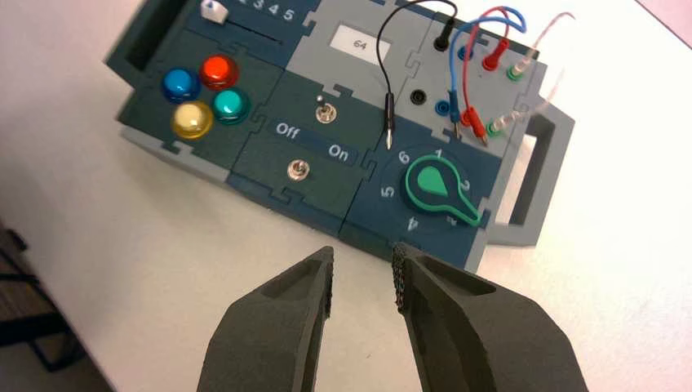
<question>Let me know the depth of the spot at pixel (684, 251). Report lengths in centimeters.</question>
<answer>It's 34.1 cm away.</answer>
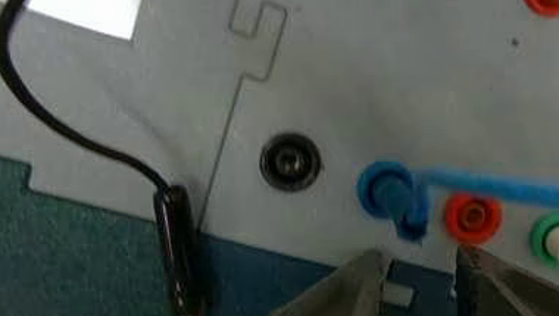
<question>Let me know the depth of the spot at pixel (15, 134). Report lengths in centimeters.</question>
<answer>It's 14.5 cm away.</answer>
